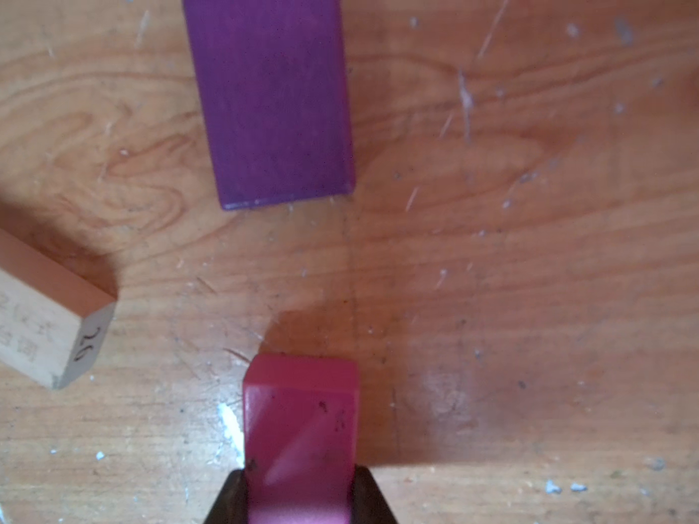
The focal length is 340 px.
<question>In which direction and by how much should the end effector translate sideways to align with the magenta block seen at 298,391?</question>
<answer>left 1 mm</answer>
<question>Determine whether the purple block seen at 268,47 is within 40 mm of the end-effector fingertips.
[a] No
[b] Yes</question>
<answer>a</answer>
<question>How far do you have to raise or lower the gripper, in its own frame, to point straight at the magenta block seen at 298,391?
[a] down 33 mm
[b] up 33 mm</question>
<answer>b</answer>
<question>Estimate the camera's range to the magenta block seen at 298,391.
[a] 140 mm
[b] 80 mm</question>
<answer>b</answer>
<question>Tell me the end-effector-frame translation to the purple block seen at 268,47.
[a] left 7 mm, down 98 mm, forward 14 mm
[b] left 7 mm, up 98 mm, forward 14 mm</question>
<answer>b</answer>
